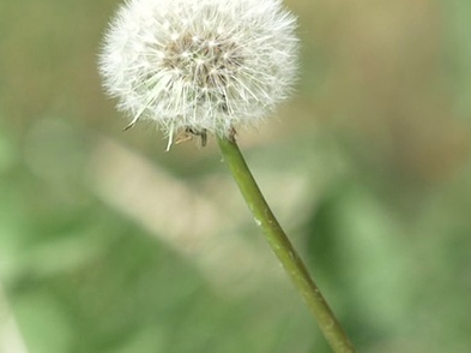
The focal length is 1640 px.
**Question:** How far is the white dandelion puff @ column 199, row 52 from me, looking through this camera?
1. 169 mm
2. 364 mm
**Answer:** 2

**Question:** Distance from the white dandelion puff @ column 199, row 52 to the surface at column 187, row 39?
**Answer:** 4 mm.

**Question:** Not the pixel distance, the real one: how far is the surface at column 330, row 202 from the surface at column 170, row 69?
1. 809 mm
2. 191 mm
3. 1664 mm
4. 393 mm
**Answer:** 2

**Question:** The surface at column 170, row 69 is how far from the camera?
1. 78 mm
2. 168 mm
3. 364 mm
4. 786 mm
**Answer:** 3

**Question:** Give the depth of the surface at column 260, row 107 relative to the camera.
1. 193 mm
2. 104 mm
3. 361 mm
**Answer:** 3

**Question:** Please tell me the depth of the surface at column 330, row 202 as seen from the camera.
1. 2251 mm
2. 541 mm
3. 265 mm
4. 1103 mm
**Answer:** 2

